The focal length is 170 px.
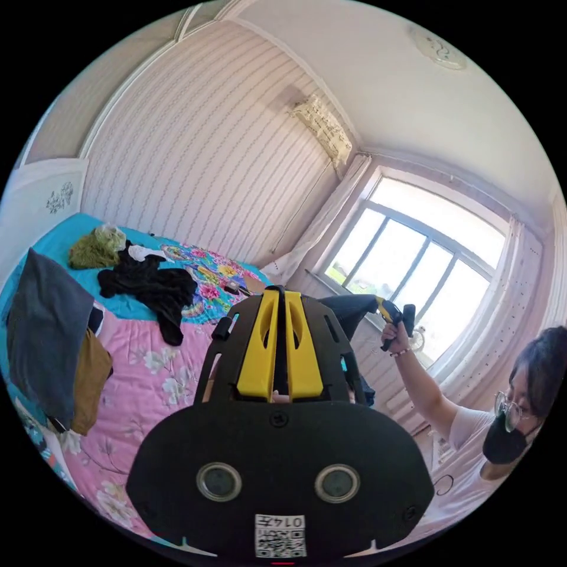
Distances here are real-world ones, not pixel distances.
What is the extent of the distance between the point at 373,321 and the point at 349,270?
2.655 ft

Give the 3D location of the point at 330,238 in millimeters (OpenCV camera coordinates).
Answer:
(654, -748, 2313)

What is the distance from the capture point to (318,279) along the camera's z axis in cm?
236.1

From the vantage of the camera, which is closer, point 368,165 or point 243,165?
point 243,165

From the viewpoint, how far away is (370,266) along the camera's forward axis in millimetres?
2113

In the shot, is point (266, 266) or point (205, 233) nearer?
point (205, 233)

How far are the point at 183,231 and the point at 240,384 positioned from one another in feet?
6.265

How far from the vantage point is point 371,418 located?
0.144 ft

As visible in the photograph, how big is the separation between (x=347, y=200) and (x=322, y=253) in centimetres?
92.2

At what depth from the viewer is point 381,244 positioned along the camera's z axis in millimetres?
2053

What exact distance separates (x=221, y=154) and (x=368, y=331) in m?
2.540

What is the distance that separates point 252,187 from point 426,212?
233.9cm

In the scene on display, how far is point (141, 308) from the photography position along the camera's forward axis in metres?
0.619

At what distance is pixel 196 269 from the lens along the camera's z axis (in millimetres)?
1262

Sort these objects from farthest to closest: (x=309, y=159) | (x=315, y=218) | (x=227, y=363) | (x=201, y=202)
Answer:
1. (x=315, y=218)
2. (x=309, y=159)
3. (x=201, y=202)
4. (x=227, y=363)

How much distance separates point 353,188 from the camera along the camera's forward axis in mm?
2110

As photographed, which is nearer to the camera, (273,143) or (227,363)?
(227,363)

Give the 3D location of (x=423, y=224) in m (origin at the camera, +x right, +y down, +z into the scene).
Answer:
(1.845, -0.872, 1.659)

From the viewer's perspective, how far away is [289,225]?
231.8 cm

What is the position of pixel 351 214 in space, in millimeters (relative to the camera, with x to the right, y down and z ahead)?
(1008, -1141, 2275)

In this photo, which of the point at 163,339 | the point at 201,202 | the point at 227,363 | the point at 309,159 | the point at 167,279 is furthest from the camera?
the point at 309,159

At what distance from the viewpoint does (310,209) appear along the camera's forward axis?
2369 millimetres

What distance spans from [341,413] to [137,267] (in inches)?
45.94
